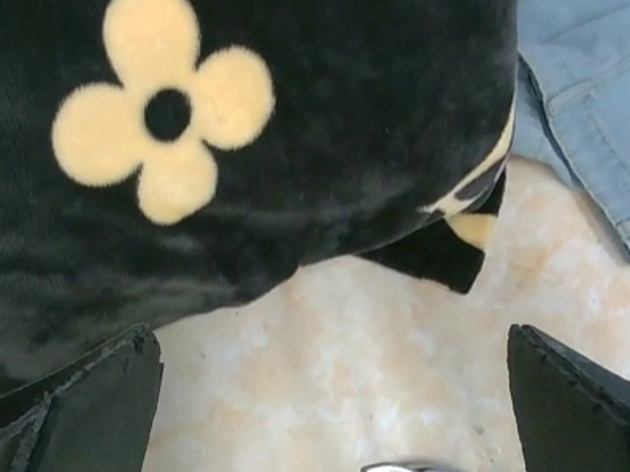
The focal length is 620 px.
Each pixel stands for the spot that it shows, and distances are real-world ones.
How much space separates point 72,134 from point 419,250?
11.42 inches

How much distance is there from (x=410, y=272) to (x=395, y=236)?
0.250 feet

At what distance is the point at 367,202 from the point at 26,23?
209mm

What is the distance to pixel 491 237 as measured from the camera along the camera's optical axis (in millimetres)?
514

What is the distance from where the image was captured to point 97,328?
1.176 ft

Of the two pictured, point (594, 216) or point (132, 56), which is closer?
point (132, 56)

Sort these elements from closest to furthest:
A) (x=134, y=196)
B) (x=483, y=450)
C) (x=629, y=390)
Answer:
(x=629, y=390) → (x=134, y=196) → (x=483, y=450)

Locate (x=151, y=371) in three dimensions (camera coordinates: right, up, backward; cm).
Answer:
(-3.7, -3.1, -14.2)

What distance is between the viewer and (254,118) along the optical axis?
1.008 feet

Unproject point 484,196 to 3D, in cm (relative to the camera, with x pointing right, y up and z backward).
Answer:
(12.3, 2.9, -44.9)

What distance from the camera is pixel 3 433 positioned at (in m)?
0.08

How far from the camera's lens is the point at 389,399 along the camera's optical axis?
1.501ft

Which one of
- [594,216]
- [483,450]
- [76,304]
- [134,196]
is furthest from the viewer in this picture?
[594,216]

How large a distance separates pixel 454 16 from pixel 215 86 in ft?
0.45

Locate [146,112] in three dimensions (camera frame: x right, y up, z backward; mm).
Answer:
(-76, 56, -284)

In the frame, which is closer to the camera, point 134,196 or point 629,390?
point 629,390

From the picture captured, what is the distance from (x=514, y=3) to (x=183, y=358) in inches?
12.72

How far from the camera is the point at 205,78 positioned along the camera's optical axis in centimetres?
28.8

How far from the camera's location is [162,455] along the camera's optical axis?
426mm

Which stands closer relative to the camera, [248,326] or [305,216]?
[305,216]

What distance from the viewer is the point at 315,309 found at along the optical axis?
0.47m

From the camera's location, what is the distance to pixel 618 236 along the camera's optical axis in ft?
1.73

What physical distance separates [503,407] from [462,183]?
0.18 m
